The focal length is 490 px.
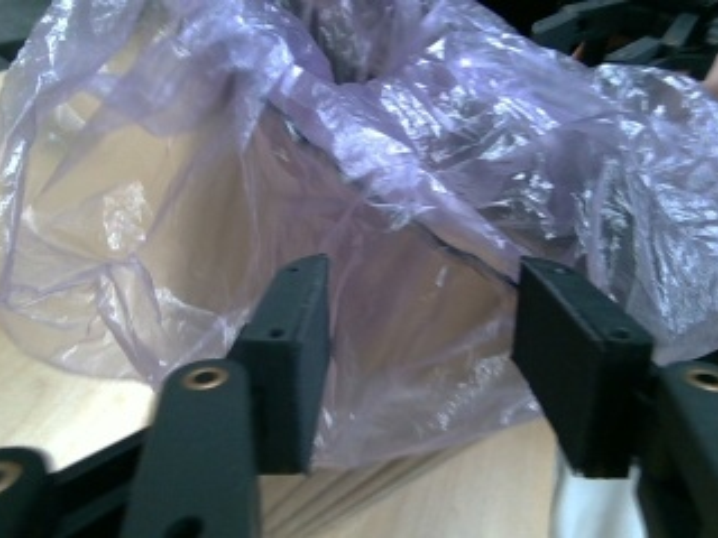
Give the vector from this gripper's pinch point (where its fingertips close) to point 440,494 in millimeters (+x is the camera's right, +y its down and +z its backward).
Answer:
(44, 156, -235)

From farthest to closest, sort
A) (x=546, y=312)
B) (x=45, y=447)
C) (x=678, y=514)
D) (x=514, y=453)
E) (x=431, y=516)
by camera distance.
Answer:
(x=514, y=453) → (x=431, y=516) → (x=45, y=447) → (x=546, y=312) → (x=678, y=514)

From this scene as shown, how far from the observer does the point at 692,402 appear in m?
0.060

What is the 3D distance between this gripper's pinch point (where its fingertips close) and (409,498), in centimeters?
27.0

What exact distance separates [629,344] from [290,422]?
5.2cm

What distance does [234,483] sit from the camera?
5.1cm

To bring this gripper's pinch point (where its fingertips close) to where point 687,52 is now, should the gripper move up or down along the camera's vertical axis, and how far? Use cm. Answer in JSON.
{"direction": "up", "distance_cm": 12.1}

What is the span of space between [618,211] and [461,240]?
0.148ft

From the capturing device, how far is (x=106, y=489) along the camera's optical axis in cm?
6.2

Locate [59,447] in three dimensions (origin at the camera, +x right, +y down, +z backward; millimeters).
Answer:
(-165, 99, -274)

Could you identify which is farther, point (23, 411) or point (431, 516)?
point (431, 516)

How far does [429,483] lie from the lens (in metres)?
0.349

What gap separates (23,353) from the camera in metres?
0.298

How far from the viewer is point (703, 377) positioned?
6.5cm

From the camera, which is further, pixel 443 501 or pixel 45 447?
pixel 443 501

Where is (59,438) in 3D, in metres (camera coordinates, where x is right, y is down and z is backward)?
(-0.167, 0.095, -0.276)

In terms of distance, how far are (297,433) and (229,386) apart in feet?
0.052

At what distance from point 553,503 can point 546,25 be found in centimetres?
34.5

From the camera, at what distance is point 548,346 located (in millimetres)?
86

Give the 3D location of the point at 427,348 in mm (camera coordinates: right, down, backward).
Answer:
(19, 22, -133)

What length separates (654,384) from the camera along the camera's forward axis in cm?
6.8

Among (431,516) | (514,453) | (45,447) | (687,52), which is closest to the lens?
(687,52)

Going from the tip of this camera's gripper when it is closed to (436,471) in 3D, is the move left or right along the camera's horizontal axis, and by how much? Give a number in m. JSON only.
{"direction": "right", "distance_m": 0.042}

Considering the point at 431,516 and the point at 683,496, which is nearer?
the point at 683,496

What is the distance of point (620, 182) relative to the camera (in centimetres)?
12.6
